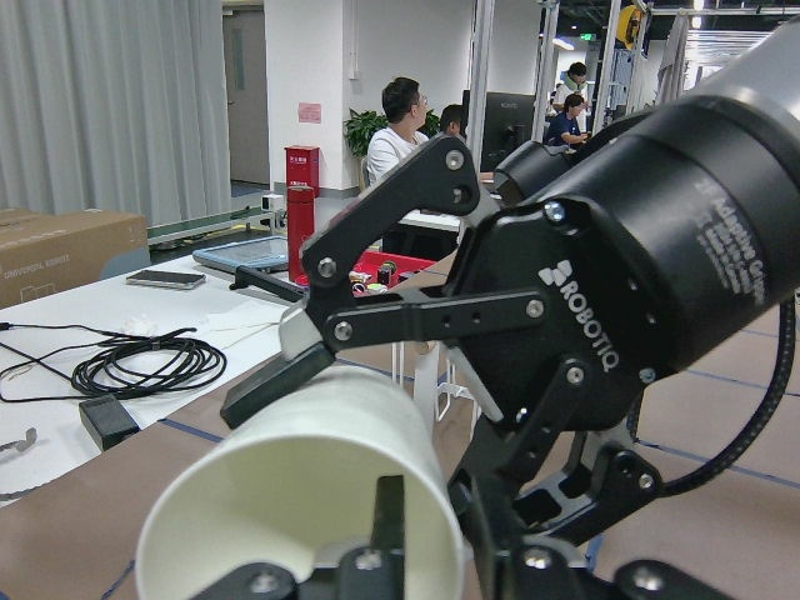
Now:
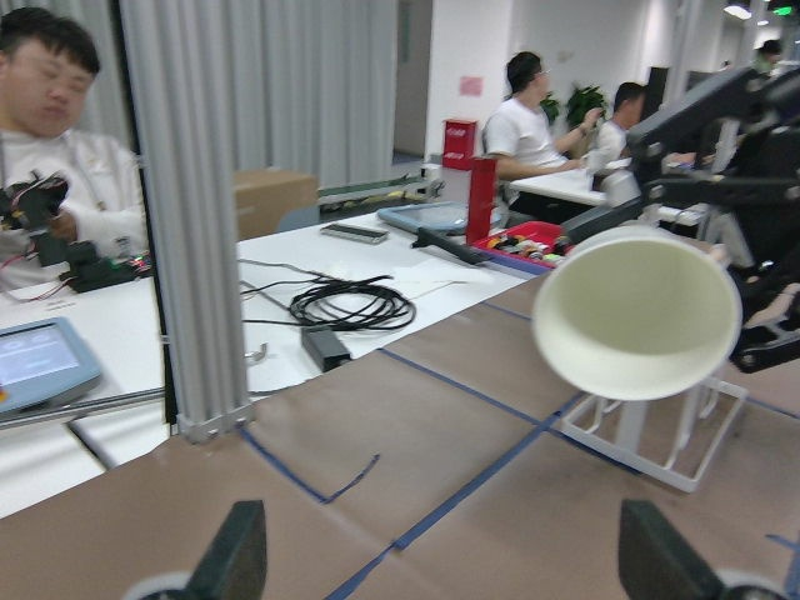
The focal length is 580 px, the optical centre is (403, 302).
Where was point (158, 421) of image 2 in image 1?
out of view
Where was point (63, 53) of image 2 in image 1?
out of view
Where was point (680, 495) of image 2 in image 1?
hidden
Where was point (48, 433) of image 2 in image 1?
out of view
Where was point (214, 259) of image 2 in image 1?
out of view
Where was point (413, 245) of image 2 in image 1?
[230, 287]
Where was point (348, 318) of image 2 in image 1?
[142, 382]
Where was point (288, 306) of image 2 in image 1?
[70, 377]
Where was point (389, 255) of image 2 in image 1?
[204, 301]
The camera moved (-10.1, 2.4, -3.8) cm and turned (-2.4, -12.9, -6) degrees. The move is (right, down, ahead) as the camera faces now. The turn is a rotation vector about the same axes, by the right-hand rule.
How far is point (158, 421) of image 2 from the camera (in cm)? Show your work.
Same point in image 1: out of view, so can't triangulate
Depth by eye ≈ 70.2 cm
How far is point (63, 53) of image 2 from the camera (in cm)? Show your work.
Same point in image 1: out of view, so can't triangulate
Depth by eye ≈ 118.9 cm
